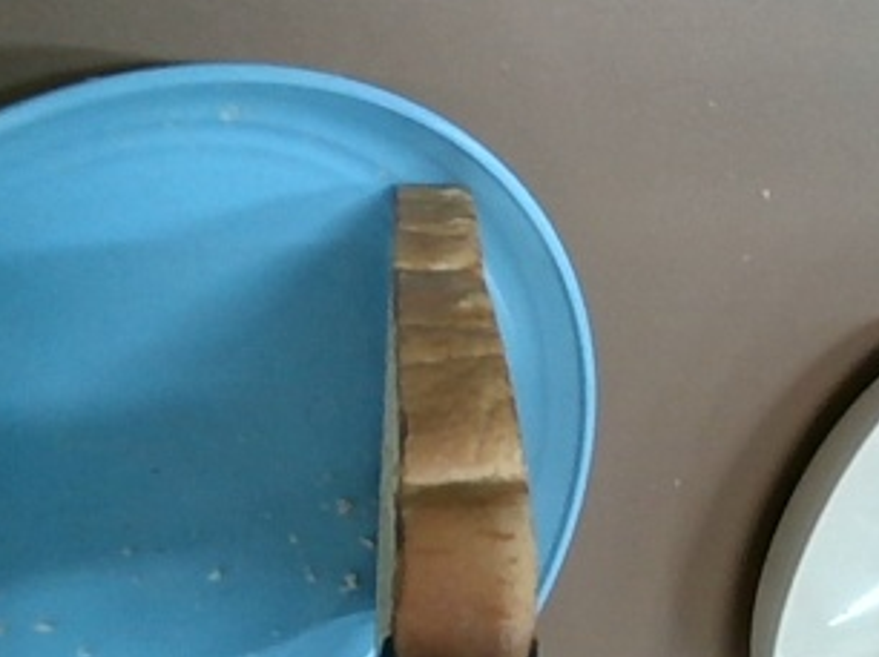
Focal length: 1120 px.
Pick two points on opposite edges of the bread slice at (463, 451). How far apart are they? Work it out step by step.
True size ~ 1.8 cm
Opposite edges: (386, 451), (521, 451)
Apparent size = 521 - 386 = 135 px
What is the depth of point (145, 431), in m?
0.229
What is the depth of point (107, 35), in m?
0.208
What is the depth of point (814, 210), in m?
0.360
